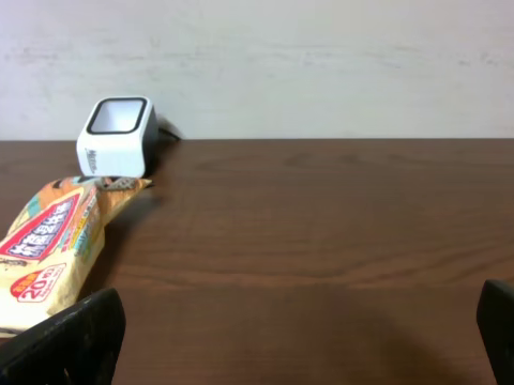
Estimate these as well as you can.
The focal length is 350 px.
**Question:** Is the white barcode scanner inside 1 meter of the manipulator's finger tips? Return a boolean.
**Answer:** true

